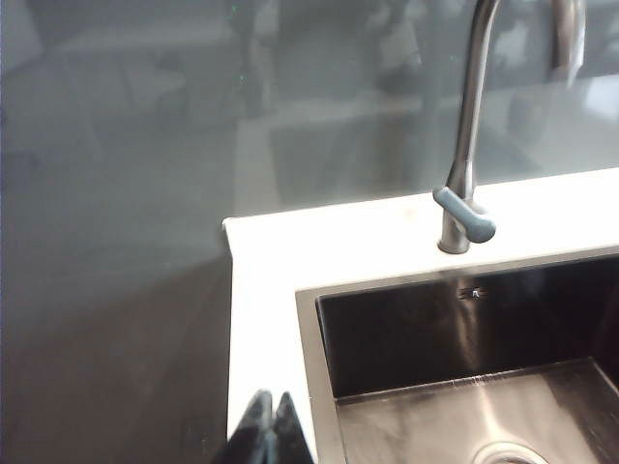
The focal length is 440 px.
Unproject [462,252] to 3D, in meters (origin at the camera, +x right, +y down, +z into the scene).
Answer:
(0.216, 0.029, 0.654)

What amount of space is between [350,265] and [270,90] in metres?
0.28

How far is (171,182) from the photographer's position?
617mm

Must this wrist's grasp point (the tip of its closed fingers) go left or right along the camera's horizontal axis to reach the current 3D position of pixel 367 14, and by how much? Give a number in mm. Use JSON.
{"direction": "right", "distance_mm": 70}

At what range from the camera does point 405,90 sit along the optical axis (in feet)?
1.96

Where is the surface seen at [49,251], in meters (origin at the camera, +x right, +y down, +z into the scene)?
(-0.392, 0.027, 0.646)

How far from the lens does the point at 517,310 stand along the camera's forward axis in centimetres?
63.2

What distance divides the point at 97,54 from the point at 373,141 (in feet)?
1.20

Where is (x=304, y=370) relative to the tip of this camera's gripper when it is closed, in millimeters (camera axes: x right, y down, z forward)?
(-6, 117, 399)

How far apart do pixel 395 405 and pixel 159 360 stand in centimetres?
41.5

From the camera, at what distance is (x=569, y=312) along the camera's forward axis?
650mm

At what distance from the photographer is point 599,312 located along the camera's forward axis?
658 millimetres

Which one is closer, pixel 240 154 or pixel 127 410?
pixel 240 154

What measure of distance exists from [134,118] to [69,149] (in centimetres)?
9.7

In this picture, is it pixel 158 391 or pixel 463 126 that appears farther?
pixel 158 391

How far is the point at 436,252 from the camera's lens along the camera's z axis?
675mm

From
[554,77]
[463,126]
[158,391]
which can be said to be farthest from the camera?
[158,391]

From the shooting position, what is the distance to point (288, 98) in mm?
581

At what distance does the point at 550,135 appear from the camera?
26.22 inches

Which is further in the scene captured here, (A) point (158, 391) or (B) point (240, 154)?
(A) point (158, 391)

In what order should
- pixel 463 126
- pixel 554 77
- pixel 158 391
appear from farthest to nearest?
pixel 158 391 → pixel 554 77 → pixel 463 126

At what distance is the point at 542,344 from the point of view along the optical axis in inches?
26.86

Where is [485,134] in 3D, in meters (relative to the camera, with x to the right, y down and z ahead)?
(0.247, -0.145, 0.650)

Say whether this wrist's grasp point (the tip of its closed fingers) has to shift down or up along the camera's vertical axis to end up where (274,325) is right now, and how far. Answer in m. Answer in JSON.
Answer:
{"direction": "down", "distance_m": 0.080}

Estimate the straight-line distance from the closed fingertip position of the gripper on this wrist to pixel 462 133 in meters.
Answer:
0.52

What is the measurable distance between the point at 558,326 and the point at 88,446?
2.910 ft

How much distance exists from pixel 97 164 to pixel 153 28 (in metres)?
0.20
